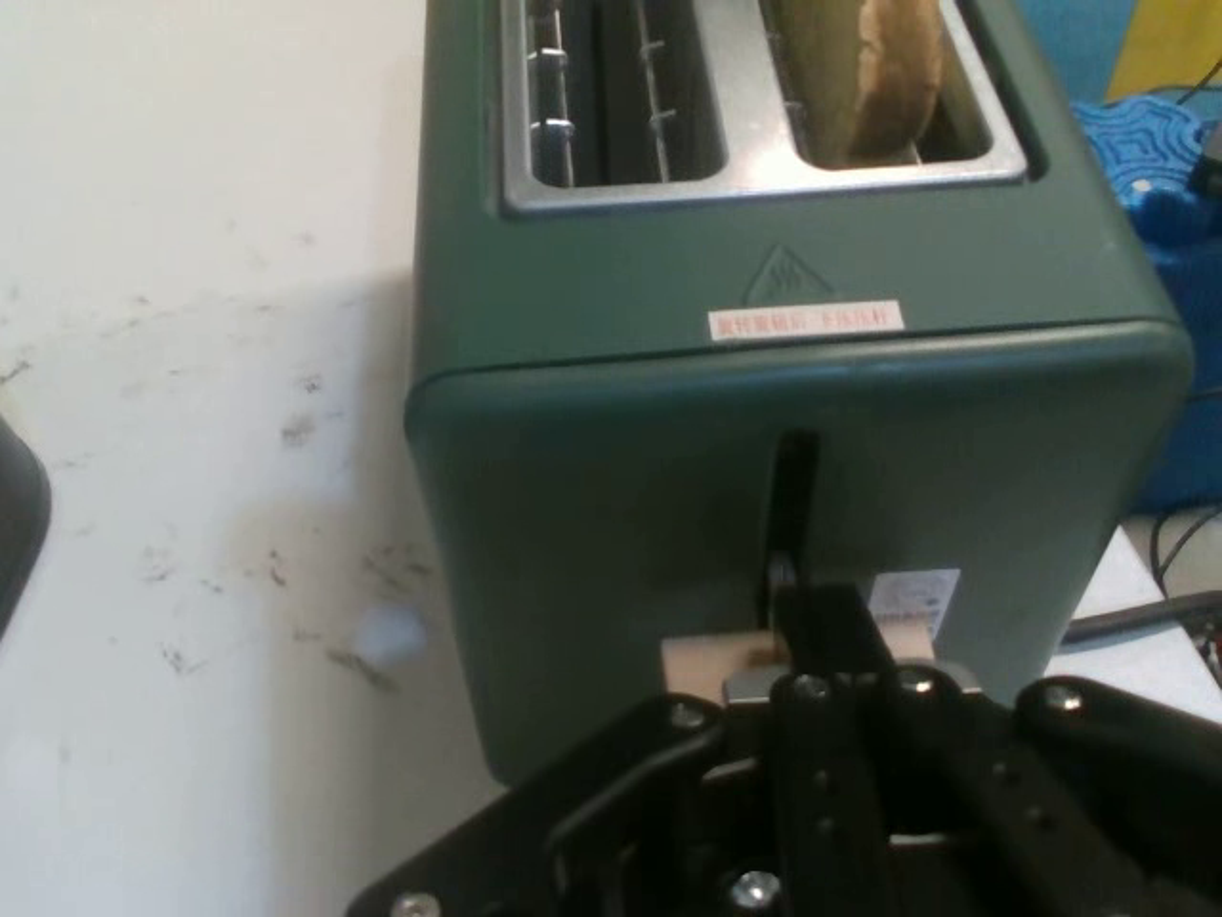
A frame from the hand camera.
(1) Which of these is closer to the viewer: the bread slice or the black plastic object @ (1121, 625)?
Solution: Looks like the bread slice.
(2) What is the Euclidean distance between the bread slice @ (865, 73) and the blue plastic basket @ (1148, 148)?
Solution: About 64.9cm, straight-line.
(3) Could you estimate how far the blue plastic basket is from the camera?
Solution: Somewhere near 77.6cm.
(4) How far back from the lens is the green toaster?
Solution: It's 17.9cm away.
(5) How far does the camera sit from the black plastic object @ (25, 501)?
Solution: 34.4cm from the camera.
